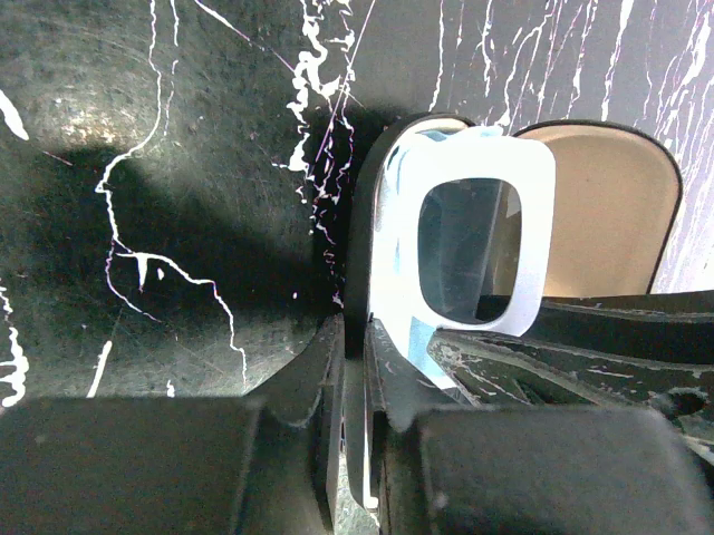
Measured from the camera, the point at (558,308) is 14cm away.
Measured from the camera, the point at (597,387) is 10cm away.
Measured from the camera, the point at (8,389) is 10cm away.
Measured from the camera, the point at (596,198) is 14cm away.
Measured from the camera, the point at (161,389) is 13cm away.
